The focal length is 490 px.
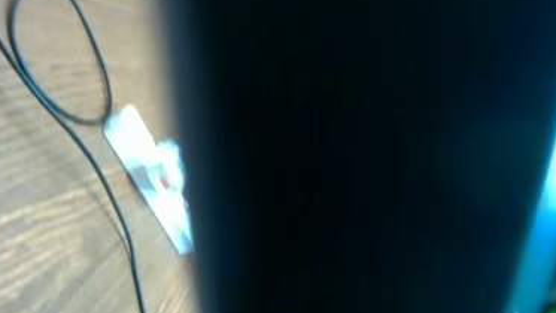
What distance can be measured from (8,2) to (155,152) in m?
0.215

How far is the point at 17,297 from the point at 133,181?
252 mm

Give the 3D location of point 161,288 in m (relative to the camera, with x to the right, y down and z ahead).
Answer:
(-0.136, 0.155, 0.567)

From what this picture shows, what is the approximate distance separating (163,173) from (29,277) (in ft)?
0.750

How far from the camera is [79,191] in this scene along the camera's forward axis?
472 millimetres

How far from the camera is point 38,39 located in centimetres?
49.1

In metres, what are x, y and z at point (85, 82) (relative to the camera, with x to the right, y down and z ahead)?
(-0.214, -0.081, 0.556)

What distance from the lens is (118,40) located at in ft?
2.264

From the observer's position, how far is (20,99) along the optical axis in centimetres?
43.1

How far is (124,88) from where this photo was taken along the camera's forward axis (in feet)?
2.159

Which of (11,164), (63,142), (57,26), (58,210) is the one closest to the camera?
(11,164)

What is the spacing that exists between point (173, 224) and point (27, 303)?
290mm

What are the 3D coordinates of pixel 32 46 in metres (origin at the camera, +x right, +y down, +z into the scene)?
(-0.233, -0.103, 0.475)

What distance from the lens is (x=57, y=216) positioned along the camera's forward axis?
1.397 feet

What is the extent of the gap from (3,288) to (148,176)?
0.255 metres

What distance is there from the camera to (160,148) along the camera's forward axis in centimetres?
59.9

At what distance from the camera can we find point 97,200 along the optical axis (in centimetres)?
49.7

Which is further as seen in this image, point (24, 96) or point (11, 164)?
point (24, 96)

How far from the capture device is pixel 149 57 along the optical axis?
791 millimetres

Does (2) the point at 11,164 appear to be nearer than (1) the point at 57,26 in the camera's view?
Yes

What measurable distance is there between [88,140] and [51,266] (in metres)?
0.165

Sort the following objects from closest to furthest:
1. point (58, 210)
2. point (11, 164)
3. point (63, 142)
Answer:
point (11, 164) → point (58, 210) → point (63, 142)

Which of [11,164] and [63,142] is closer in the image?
[11,164]
